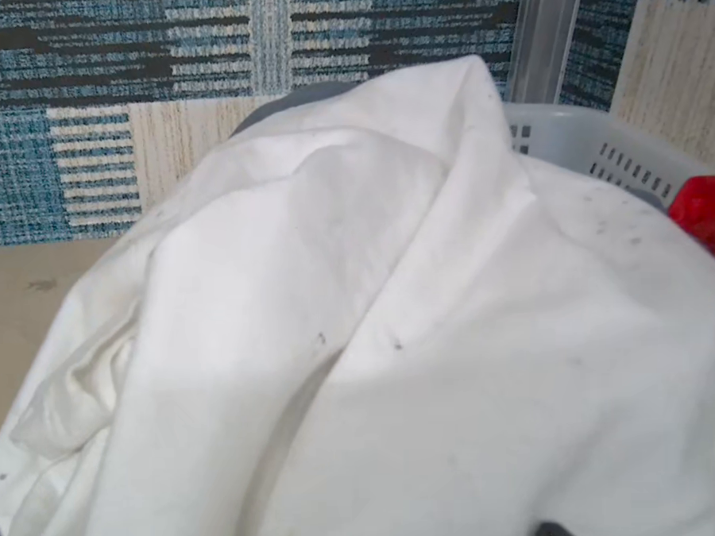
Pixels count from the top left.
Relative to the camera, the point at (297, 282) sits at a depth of 0.126 m.
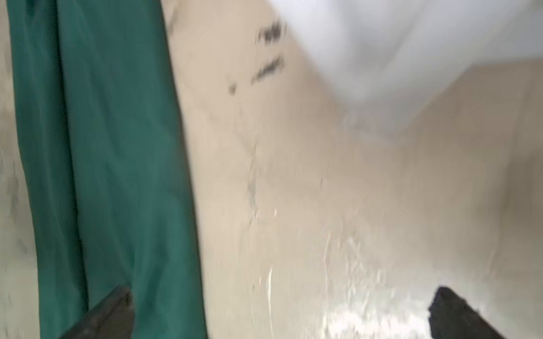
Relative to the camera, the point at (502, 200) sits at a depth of 0.116 m.
